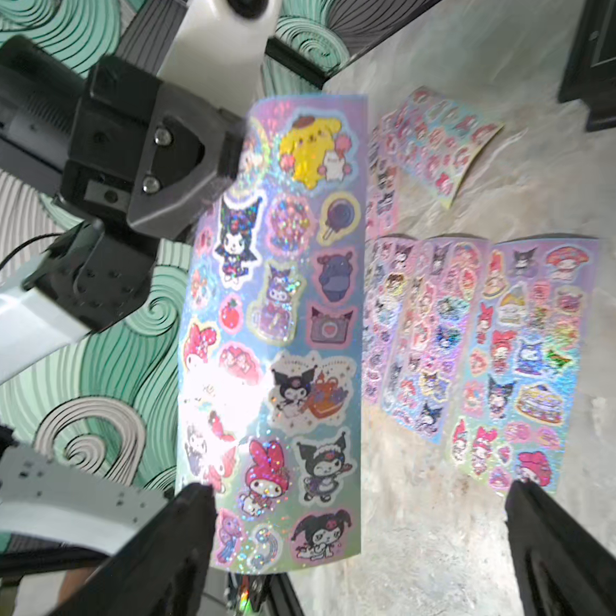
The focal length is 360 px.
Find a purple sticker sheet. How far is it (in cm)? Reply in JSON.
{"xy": [508, 426], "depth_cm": 25.2}
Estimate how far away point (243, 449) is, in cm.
14.1
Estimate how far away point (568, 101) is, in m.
0.245
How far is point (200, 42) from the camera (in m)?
0.194
